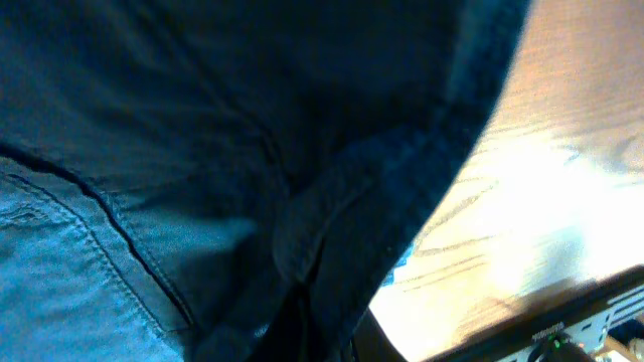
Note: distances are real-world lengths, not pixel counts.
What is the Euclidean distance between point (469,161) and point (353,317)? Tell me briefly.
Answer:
Straight-line distance, point (469,161) to point (353,317): 23.0 centimeters.
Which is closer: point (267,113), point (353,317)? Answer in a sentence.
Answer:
Of point (353,317) and point (267,113), the one nearer the lens is point (353,317).
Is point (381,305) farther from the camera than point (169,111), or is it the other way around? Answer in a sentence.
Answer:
Of point (381,305) and point (169,111), the one sitting further away is point (381,305).
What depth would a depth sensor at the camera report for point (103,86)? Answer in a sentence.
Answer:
The depth of point (103,86) is 16.6 centimeters.
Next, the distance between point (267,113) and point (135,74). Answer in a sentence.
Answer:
Point (267,113) and point (135,74) sit about 7.3 centimeters from each other.
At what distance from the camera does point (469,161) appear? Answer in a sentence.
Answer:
The distance between the lens and point (469,161) is 26.7 centimeters.
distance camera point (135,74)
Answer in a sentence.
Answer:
The camera is separated from point (135,74) by 16.9 centimeters.
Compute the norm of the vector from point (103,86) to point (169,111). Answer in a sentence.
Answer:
As the crow flies, point (103,86) to point (169,111) is 3.2 centimeters.
